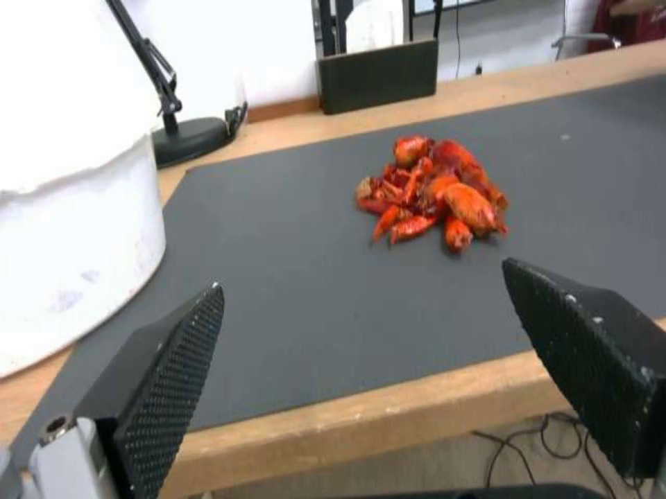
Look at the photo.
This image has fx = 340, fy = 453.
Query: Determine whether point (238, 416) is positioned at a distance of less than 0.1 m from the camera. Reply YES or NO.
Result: NO
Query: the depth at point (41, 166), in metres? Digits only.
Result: 0.189
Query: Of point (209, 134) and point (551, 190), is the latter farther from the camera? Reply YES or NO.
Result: NO
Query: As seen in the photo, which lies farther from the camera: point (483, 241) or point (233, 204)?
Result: point (233, 204)
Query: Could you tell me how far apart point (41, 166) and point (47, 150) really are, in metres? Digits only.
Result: 0.008
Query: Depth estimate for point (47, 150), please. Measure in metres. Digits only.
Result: 0.191
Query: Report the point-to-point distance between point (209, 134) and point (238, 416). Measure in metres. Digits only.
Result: 0.481
